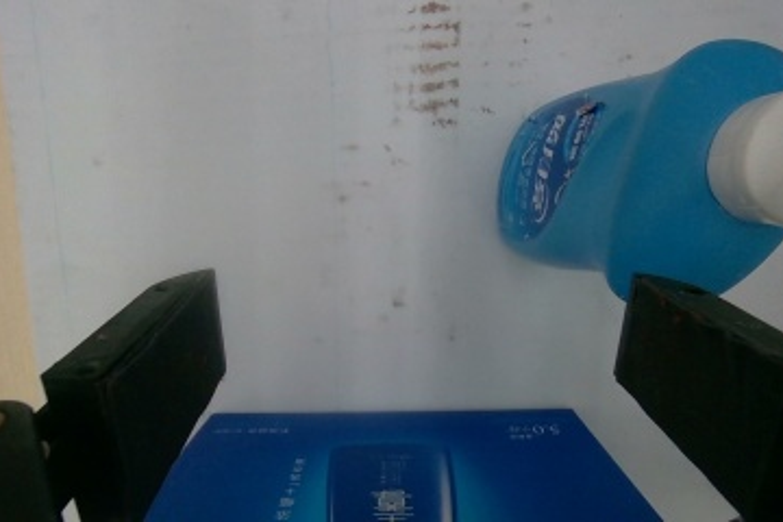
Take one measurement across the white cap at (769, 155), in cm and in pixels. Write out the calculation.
Physical span ≈ 3.0 cm
Edges: (769, 96), (769, 222)
Span in the image = 222 - 96 = 126 px
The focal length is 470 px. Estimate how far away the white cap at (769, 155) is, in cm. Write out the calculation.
Depth = focal length × physical span / span in the image = 470 × 3.0 / 126 = 11.2 cm
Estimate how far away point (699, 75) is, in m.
0.13
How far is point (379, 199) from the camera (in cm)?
29.7
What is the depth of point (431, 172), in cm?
29.5
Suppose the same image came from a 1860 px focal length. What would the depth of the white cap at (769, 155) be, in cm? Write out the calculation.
Depth = focal length × physical span / span in the image = 1860 × 3.0 / 126 = 44.3 cm
